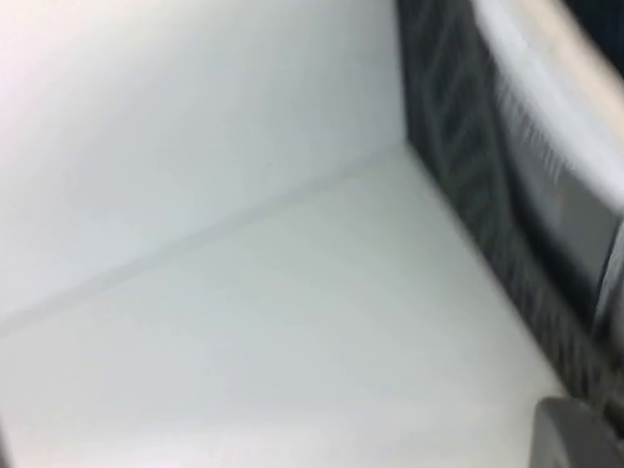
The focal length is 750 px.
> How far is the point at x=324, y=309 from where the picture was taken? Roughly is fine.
57 centimetres
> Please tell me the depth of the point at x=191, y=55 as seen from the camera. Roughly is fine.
46 centimetres
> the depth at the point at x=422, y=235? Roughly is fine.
59 centimetres
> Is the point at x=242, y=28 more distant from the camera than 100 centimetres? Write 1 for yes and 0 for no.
0
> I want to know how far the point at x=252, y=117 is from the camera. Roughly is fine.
53 centimetres
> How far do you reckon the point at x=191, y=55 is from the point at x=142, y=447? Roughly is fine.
28 centimetres
